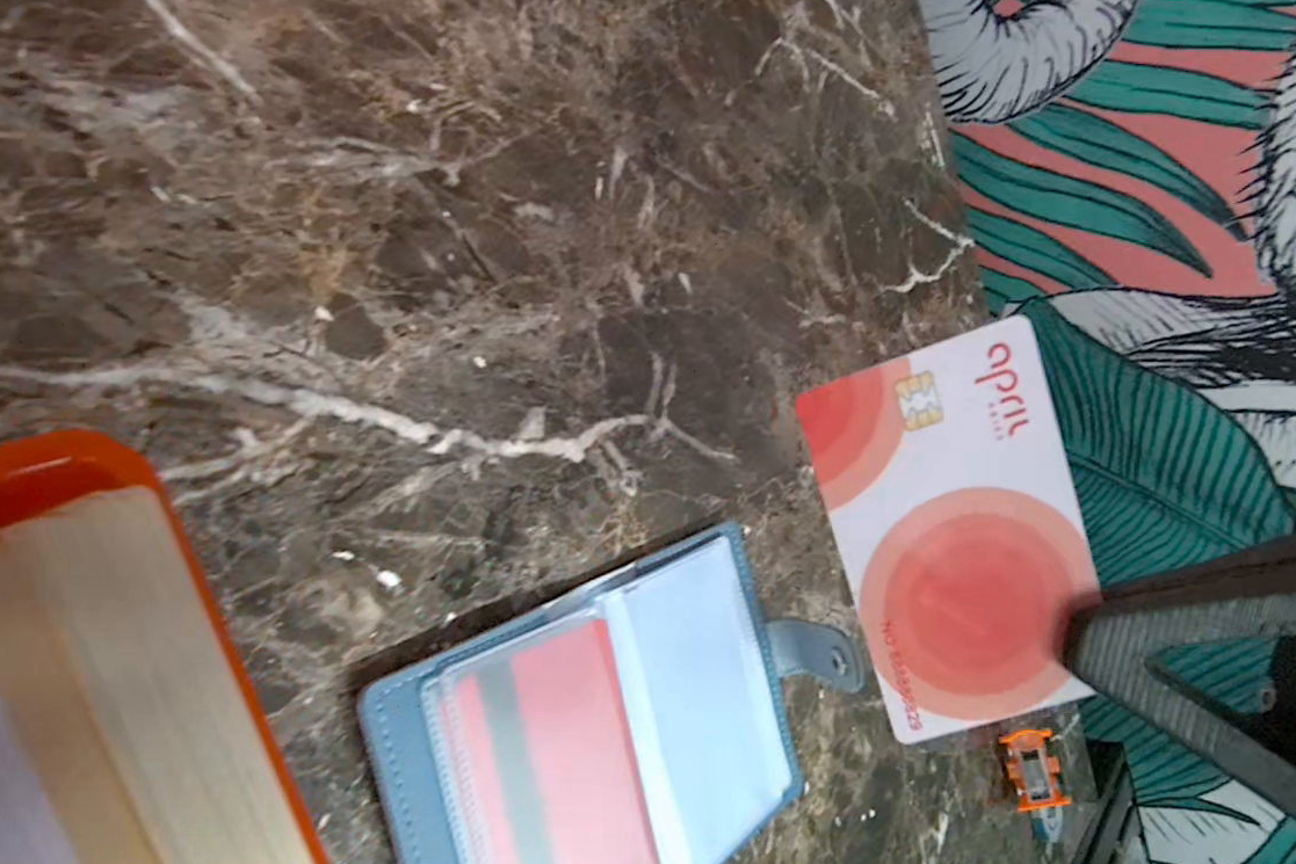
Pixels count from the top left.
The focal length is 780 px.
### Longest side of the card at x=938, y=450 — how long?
roughly 8.4cm

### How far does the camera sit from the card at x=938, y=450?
roughly 17.9cm

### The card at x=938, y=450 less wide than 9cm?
yes

